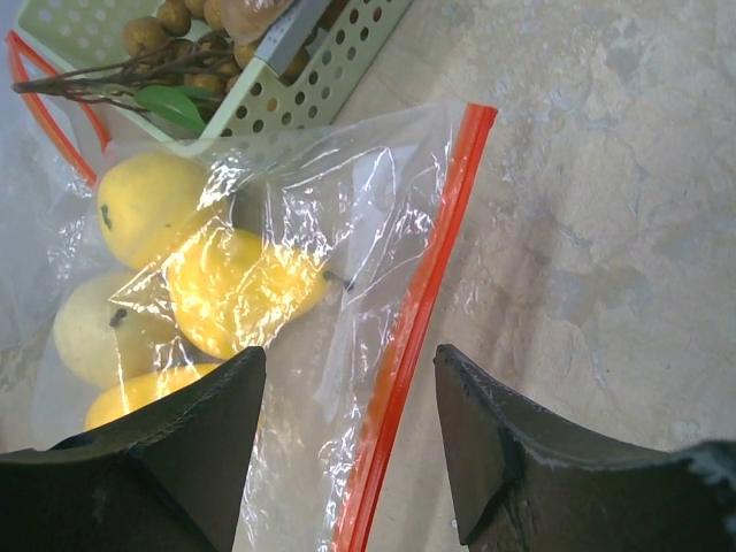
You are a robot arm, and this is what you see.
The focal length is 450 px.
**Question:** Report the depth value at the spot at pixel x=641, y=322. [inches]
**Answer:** 8.0in

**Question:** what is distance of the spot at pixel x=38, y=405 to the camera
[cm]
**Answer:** 37.2cm

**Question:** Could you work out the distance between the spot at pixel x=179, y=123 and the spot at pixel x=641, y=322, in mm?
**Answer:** 256mm

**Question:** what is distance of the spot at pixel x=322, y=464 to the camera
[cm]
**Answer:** 25.3cm

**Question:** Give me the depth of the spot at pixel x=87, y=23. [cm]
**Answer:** 39.2cm

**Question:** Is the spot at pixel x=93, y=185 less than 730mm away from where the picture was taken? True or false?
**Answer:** true

